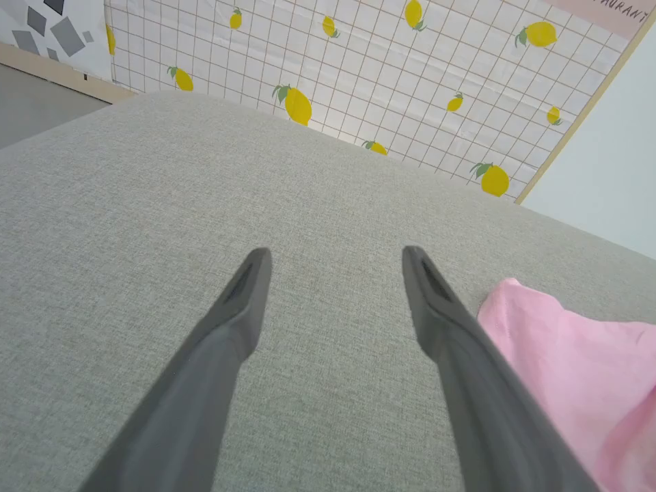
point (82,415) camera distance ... 0.142 m
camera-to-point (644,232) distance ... 1.073 m
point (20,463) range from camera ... 0.127 m
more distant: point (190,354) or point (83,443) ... Point (83,443)
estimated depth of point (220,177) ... 0.283 m
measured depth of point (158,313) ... 0.181 m
